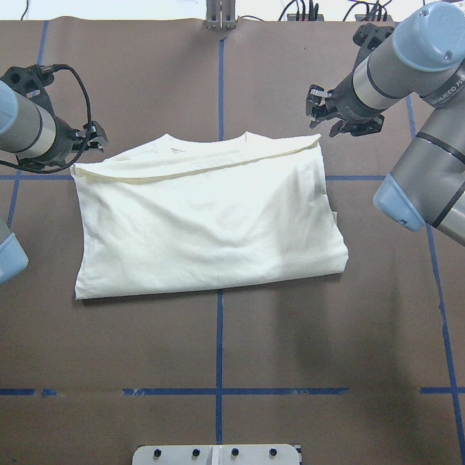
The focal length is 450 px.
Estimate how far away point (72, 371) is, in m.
0.764
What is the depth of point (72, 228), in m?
0.858
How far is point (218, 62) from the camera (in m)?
0.996
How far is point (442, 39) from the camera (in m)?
0.494
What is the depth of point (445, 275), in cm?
82.9
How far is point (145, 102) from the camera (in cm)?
96.4
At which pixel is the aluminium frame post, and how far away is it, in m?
(220, 14), 0.991 m
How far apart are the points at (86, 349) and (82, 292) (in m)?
0.097
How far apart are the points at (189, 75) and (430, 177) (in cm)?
61.0
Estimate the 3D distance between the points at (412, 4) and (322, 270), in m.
0.842
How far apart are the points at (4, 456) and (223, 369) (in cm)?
36.9
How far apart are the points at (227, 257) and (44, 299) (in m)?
0.337
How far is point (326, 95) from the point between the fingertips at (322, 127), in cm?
11.4
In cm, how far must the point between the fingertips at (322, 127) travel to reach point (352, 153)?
13.5
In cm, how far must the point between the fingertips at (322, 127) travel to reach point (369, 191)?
16.9
